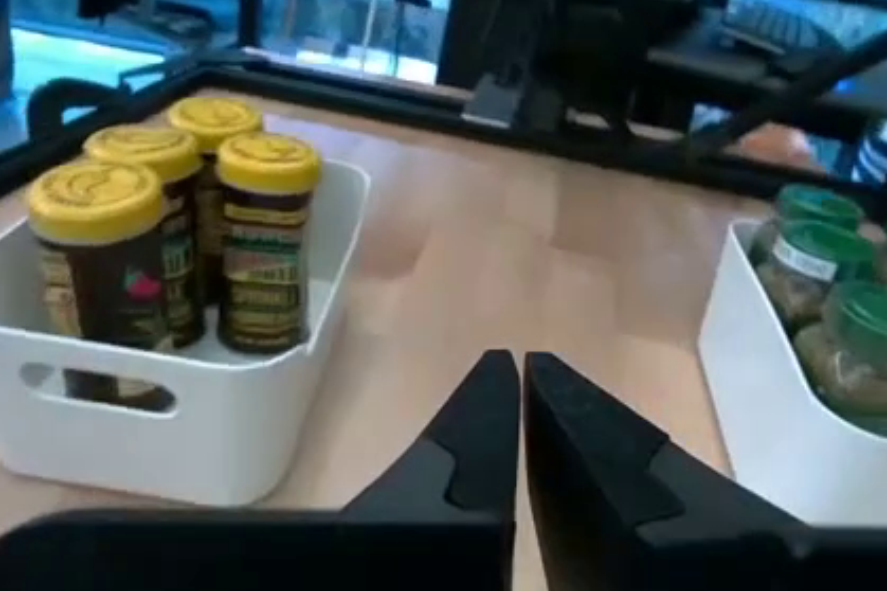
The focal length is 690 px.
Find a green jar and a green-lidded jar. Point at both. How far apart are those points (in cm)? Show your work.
Green jar: pixel (820, 251), depth ≈ 32.1 cm
Green-lidded jar: pixel (866, 352), depth ≈ 27.0 cm
Gap in the image plane ≈ 4.3 cm
Depth gap = 32.1 − 27.0 = 5.1 cm
Total distance = √(gap in the image plane² + depth gap²) = √(4.3² + 5.1²) = 6.7 cm
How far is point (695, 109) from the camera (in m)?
0.949
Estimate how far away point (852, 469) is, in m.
0.265
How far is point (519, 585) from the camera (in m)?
0.272
